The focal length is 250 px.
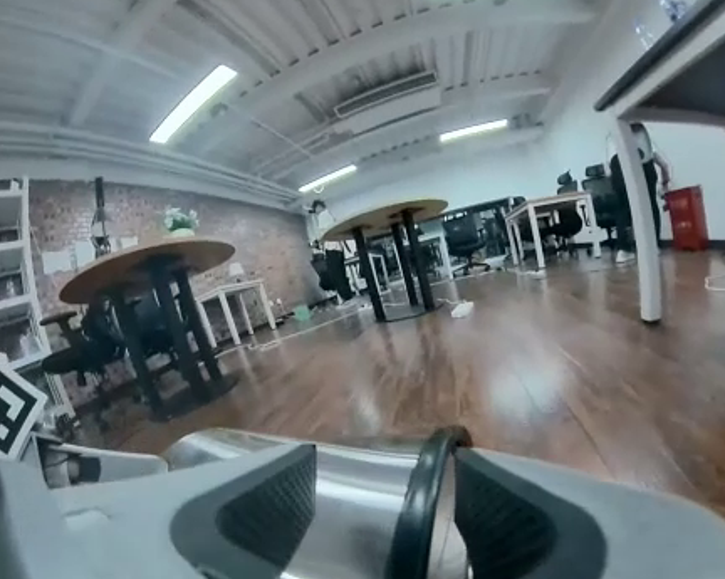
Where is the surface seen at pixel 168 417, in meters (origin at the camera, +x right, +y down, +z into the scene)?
(-0.936, 0.570, 0.962)

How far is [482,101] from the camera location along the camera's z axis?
11.300ft

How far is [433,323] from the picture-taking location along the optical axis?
1.403 metres

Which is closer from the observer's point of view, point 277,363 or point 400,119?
point 277,363

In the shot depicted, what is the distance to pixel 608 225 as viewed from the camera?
2371mm

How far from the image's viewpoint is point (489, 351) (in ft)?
2.602

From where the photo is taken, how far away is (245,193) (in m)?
4.417

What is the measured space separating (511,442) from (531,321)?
76.2cm

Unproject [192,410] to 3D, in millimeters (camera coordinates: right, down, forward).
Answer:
(-818, 543, 1003)

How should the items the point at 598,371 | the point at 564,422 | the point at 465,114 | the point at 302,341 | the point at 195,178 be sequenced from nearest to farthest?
the point at 564,422 < the point at 598,371 < the point at 302,341 < the point at 195,178 < the point at 465,114

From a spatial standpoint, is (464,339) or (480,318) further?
(480,318)

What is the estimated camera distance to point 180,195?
10.481ft

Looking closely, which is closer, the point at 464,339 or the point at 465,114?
the point at 464,339

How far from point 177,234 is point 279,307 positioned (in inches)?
151.68

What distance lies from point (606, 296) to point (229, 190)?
496.2 centimetres

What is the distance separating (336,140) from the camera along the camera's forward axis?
13.307ft

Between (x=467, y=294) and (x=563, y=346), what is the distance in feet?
4.504

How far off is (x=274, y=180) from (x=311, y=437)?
510.2 cm

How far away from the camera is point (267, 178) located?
14.672 feet

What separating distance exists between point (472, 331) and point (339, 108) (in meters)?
3.541

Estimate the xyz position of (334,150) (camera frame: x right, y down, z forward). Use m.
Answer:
(-0.507, -2.441, 4.234)

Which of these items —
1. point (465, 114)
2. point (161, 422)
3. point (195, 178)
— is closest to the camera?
point (161, 422)

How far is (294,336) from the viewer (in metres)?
2.332
